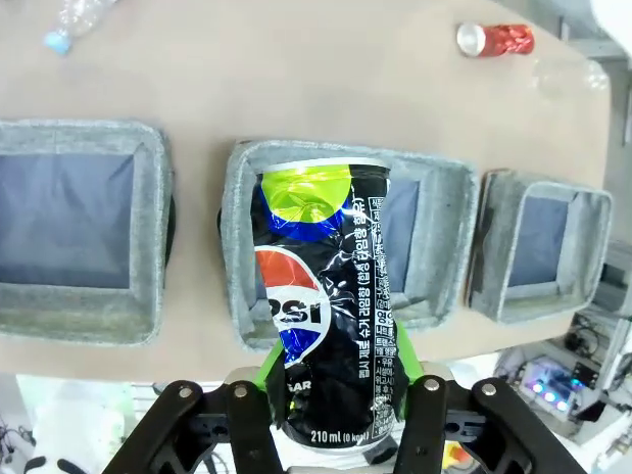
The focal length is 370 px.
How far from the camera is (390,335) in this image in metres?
0.12

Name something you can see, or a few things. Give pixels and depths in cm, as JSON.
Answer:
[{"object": "dark blue Pepsi can", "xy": [322, 300], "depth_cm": 12.0}]

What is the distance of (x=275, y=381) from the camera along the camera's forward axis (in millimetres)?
117

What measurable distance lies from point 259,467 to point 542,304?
2.108 feet

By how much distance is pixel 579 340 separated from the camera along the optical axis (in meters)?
1.69

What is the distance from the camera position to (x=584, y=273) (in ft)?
1.92

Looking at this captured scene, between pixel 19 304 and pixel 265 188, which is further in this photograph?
pixel 19 304

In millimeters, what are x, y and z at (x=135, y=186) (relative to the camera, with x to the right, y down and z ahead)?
(-197, -56, 369)

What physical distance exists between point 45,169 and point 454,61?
1.770 feet

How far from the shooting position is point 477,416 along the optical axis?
9.2 cm

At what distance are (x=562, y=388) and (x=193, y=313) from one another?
8.023ft

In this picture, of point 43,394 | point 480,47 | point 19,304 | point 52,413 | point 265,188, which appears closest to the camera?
point 265,188

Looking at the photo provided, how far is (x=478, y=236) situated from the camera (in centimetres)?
52.3

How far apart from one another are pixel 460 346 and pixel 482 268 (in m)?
0.16

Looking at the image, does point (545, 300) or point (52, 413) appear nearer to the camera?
point (52, 413)

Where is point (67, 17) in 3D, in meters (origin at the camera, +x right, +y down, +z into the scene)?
(-0.284, -0.252, 0.300)

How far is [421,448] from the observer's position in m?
0.08

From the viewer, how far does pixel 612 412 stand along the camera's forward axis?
198.7 cm
